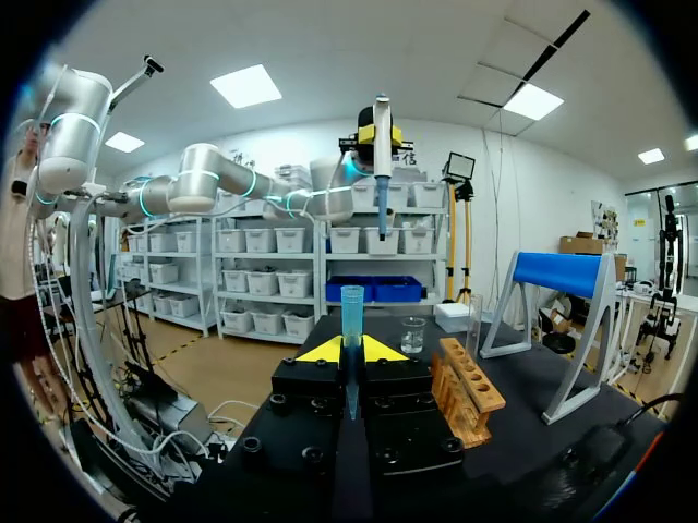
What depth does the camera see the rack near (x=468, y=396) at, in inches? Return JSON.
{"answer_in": 10.1}
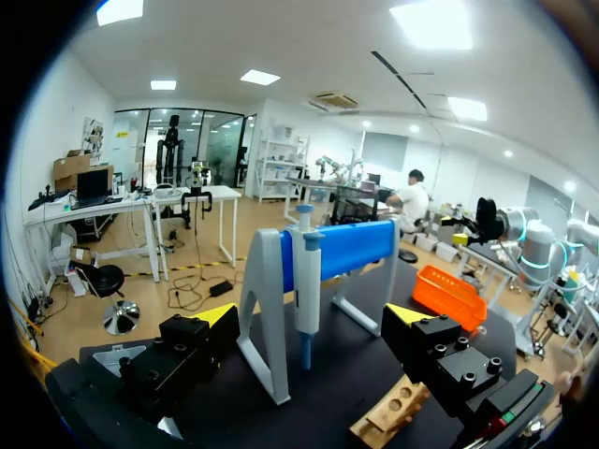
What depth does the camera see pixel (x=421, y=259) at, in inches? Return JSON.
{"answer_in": 113.4}
